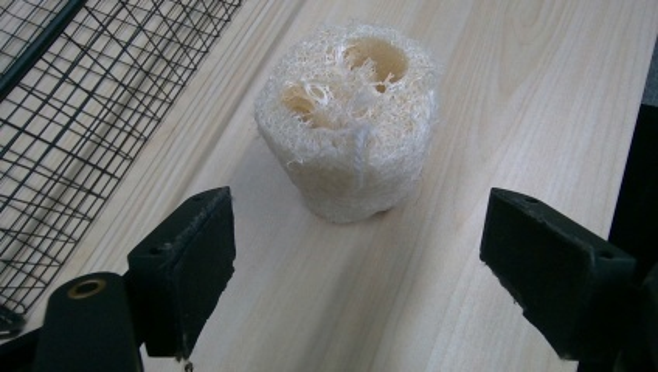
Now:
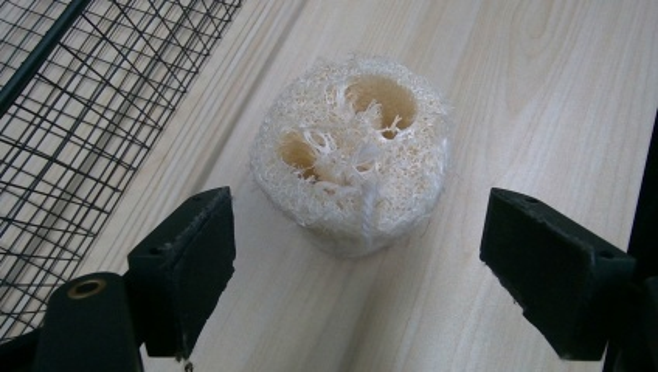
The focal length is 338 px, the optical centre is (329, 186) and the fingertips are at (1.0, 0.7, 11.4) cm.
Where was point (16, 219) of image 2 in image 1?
[15, 202]
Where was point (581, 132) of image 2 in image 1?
[569, 113]
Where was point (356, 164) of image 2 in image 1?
[351, 111]
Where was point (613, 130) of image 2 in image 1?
[600, 112]
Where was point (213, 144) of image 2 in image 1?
[208, 138]
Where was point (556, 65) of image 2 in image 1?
[547, 52]
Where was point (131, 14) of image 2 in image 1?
[135, 13]
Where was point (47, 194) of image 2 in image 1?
[47, 179]
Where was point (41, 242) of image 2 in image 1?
[38, 225]
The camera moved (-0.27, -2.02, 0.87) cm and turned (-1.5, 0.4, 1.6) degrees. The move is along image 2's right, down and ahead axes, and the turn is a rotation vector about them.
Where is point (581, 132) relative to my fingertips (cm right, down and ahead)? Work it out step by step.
Same point in image 1: (569, 113)
Lens distortion: small
Without the rotation = (569, 113) rotated by (1.5, -0.4, -1.6) degrees = (565, 97)
Disparity in y = 97 - 132 = -35 px
Pixels from centre = 97 - 186 = -89 px
Depth = (focal length * move down - pixels from centre * move ahead) / disparity = (338 * (-2.02) - (-89) * 0.87) / (-35) = (-682.76 - (-77.43)) / (-35) = -605.33 / (-35) = 17.3 cm
Right of the camera = (x - centre x) * depth / focal length = (581 - 329) * 17.3 / 338 = 12.9 cm
Down from the camera = (y - centre y) * depth / focal length = (132 - 186) * 17.3 / 338 = -2.8 cm
Offset = (right, down, depth) - fingertips = (12.9, -2.8, 17.3) - (1.0, 0.7, 11.4) = (11.9, -3.5, 5.9) cm
Is that point where the fingertips would close? no
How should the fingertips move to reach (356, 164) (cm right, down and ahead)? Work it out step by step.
Same point in image 1: (351, 111)
Lens distortion: small
Without the rotation = (351, 111) rotated by (1.5, -0.4, -1.6) degrees = (347, 101)
Disparity in y = 101 - 164 = -63 px
Pixels from centre = 101 - 186 = -85 px
Depth = (focal length * move down - pixels from centre * move ahead) / disparity = (338 * (-2.02) - (-85) * 0.87) / (-63) = (-682.76 - (-73.95)) / (-63) = -608.81 / (-63) = 9.7 cm
Right of the camera = (x - centre x) * depth / focal length = (356 - 329) * 9.7 / 338 = 0.8 cm
Down from the camera = (y - centre y) * depth / focal length = (164 - 186) * 9.7 / 338 = -0.6 cm
Offset = (right, down, depth) - fingertips = (0.8, -0.6, 9.7) - (1.0, 0.7, 11.4) = (-0.2, -1.3, -1.7) cm
Is that point where the fingertips would close? no
